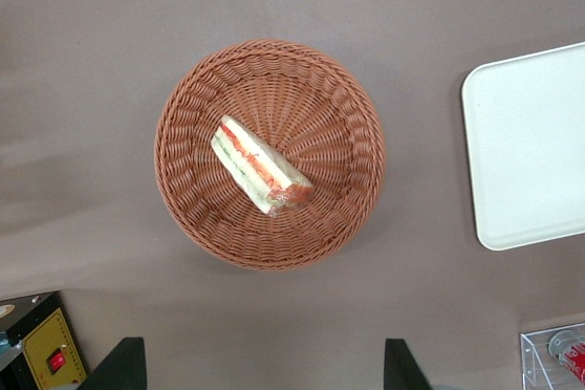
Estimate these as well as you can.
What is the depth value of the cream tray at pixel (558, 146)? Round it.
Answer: 22 in
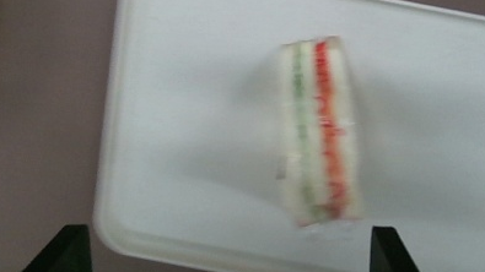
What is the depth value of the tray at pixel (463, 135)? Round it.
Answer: 16 in
